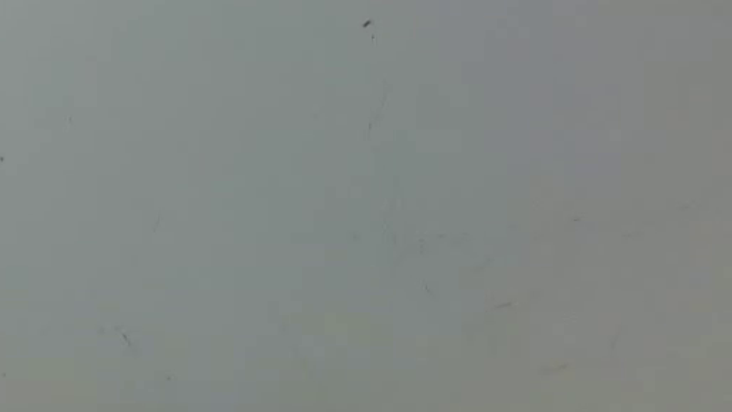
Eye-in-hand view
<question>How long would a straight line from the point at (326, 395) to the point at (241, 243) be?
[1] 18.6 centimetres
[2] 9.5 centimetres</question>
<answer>2</answer>
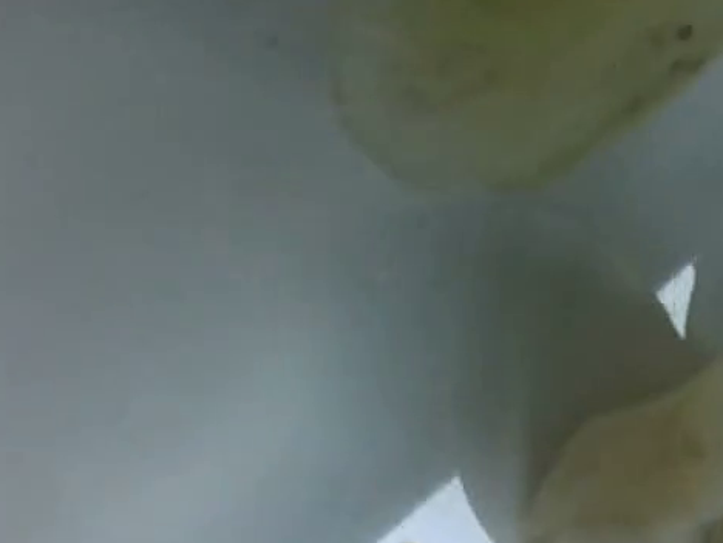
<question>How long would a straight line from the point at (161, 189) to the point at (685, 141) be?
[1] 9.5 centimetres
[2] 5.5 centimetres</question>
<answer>2</answer>
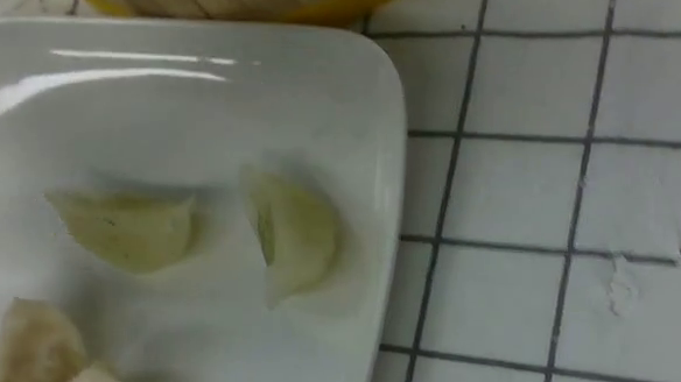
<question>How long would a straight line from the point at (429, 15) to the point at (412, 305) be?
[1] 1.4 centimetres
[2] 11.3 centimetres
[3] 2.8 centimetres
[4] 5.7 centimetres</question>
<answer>2</answer>
